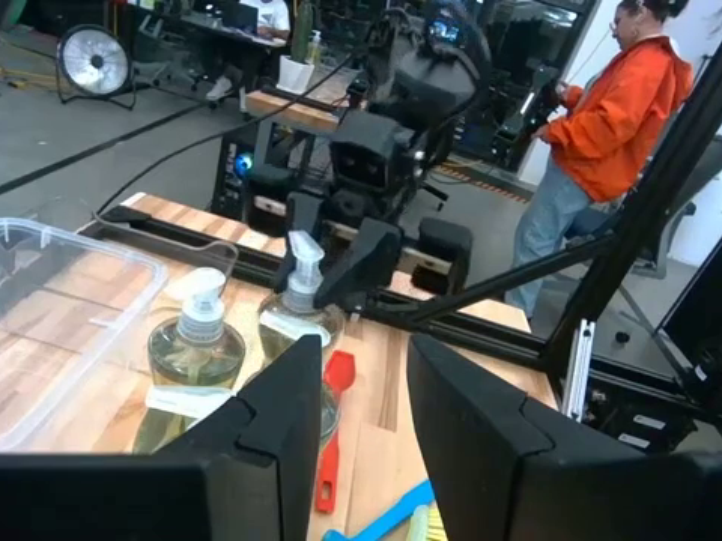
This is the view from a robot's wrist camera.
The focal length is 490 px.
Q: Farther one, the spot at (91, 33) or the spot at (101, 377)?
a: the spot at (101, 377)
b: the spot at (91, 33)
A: b
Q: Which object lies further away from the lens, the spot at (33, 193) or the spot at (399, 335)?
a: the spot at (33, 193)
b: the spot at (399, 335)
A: a
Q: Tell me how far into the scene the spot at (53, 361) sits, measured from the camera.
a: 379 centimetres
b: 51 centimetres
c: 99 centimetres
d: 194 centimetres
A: b
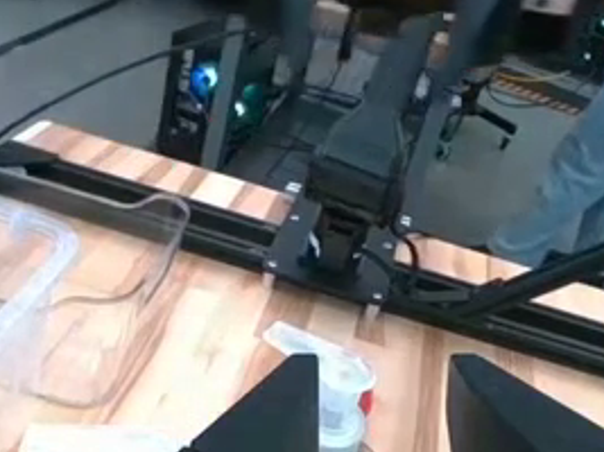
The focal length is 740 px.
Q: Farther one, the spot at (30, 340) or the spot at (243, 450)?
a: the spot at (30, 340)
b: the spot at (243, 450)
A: a
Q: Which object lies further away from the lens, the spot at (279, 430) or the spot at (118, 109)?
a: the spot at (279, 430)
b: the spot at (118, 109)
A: b
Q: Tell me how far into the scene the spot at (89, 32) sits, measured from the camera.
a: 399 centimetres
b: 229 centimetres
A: a
